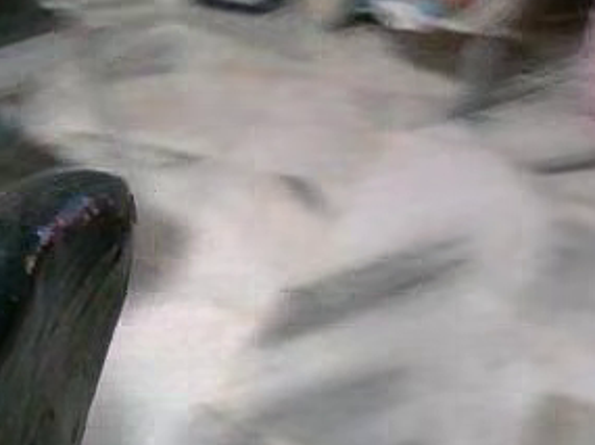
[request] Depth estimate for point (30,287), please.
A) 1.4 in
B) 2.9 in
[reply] B) 2.9 in
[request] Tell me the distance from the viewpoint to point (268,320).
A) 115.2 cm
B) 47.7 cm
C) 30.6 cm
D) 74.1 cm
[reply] A) 115.2 cm
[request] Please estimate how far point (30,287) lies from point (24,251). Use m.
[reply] 0.005 m.
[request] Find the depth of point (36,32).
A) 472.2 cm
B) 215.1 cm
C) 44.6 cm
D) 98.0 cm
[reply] D) 98.0 cm
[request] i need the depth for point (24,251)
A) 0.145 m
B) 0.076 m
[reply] B) 0.076 m
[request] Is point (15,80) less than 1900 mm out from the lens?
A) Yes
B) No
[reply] A) Yes
